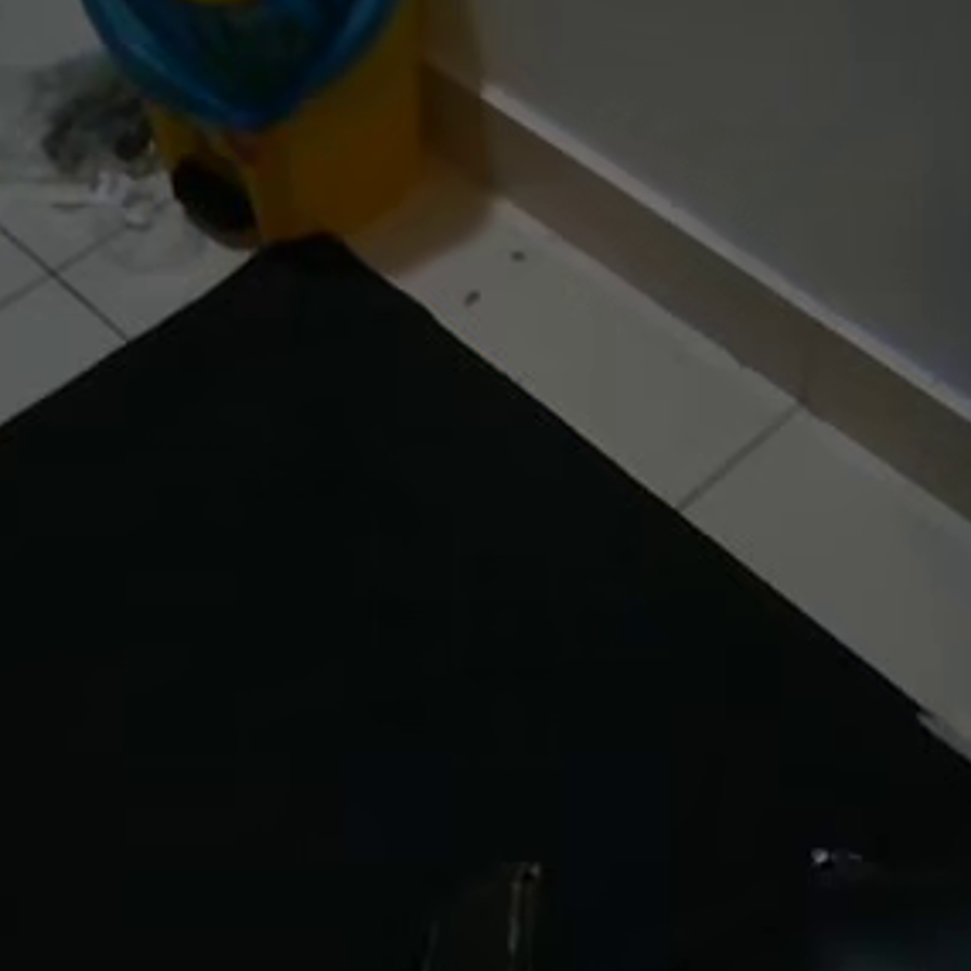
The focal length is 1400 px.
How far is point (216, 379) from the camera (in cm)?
107.6
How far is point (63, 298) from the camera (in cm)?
111.8
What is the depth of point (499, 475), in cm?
103.2
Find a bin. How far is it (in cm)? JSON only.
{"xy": [247, 39], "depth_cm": 95.8}
